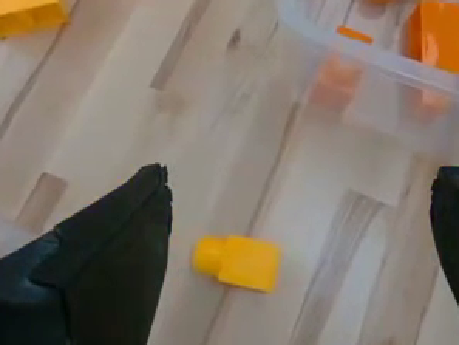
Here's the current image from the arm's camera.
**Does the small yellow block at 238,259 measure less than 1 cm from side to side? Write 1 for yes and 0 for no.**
0

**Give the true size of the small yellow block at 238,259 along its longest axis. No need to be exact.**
6 cm.

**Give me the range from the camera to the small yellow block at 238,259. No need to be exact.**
34 cm.

